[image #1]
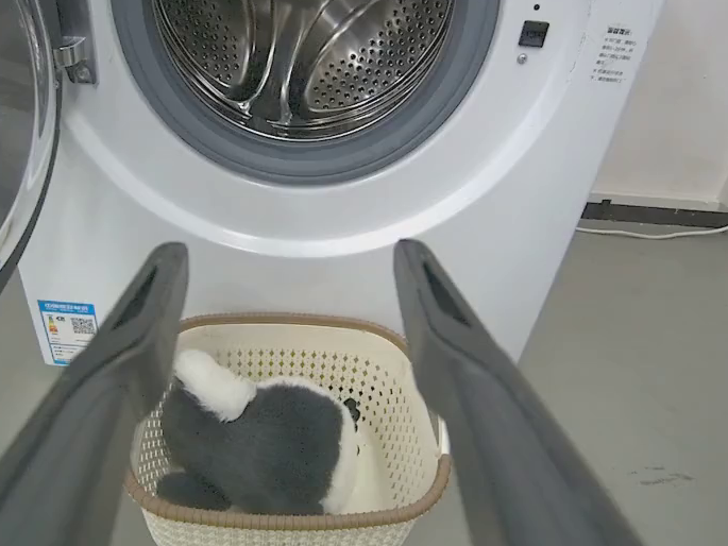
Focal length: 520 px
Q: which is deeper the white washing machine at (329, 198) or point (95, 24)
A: the white washing machine at (329, 198)
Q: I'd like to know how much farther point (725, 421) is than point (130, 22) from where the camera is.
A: 37 cm
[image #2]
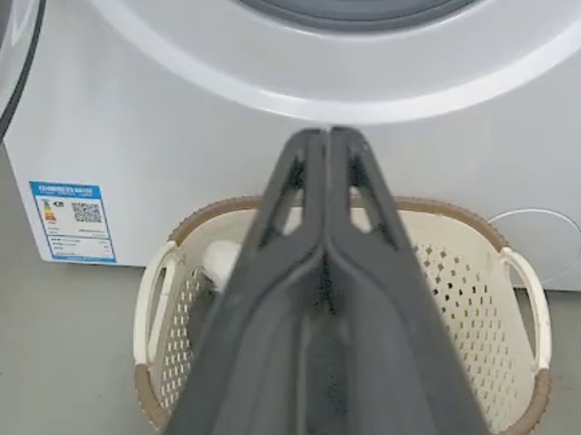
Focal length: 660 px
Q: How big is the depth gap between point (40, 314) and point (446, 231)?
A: 11 cm
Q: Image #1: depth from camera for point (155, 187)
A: 52 cm
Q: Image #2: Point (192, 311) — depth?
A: 60 cm
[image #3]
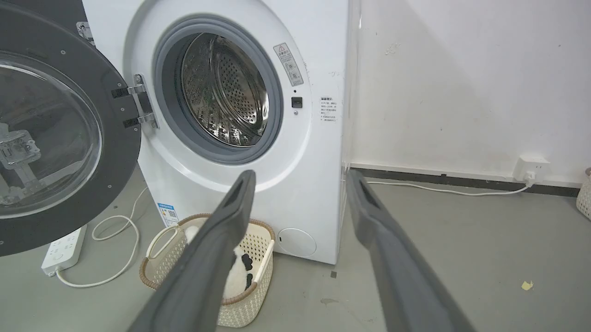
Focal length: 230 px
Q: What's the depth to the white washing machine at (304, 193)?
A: 55 cm
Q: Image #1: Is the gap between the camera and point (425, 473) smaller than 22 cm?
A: nope
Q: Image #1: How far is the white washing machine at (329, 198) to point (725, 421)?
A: 66 cm
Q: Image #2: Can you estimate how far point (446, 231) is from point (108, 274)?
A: 37 cm
